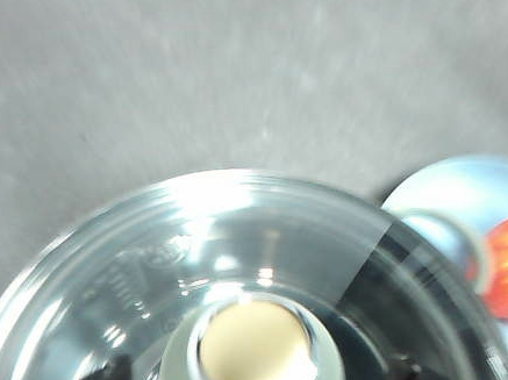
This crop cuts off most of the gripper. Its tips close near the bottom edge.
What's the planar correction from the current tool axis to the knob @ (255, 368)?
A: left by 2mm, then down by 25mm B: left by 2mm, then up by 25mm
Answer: A
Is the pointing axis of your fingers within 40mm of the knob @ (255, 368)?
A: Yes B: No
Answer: A
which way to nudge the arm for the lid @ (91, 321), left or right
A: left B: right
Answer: A
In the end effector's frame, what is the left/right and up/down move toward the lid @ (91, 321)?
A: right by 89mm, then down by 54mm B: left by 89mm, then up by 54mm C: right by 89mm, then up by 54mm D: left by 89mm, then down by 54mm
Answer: D
